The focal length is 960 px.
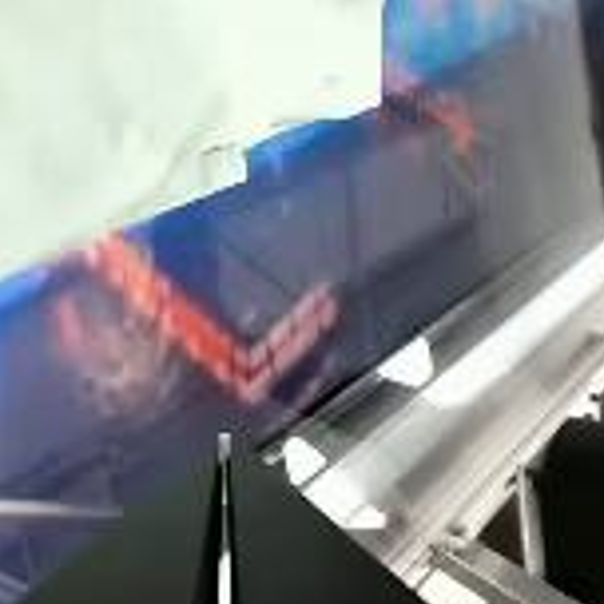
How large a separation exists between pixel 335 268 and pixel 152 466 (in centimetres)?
15.9

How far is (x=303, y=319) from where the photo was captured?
513 millimetres

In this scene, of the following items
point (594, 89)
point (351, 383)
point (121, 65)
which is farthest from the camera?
point (594, 89)

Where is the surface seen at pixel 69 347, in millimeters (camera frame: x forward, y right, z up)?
(382, -94, -19)

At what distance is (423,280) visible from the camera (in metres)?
0.612

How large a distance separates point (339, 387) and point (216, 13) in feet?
0.755

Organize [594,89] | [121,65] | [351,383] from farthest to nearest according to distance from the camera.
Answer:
[594,89], [351,383], [121,65]

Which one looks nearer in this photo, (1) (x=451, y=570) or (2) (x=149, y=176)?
(2) (x=149, y=176)

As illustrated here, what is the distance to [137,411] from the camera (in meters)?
0.418

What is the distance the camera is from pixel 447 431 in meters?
0.644

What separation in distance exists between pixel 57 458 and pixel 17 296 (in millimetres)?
71

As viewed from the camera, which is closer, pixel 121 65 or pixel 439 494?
pixel 121 65

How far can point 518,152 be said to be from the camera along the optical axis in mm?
690

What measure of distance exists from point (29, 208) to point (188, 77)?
98mm

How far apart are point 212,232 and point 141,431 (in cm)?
9.8

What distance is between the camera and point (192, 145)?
41.8 centimetres

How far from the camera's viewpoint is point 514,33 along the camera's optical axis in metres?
0.662

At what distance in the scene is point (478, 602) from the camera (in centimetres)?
69.9

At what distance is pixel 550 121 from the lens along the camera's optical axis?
28.59 inches

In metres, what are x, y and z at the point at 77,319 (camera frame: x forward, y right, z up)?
(0.384, -0.092, -0.007)

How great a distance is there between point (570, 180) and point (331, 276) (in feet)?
1.062

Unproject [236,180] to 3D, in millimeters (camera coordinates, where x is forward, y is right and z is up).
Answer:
(449, -31, 57)

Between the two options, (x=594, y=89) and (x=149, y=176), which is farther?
(x=594, y=89)
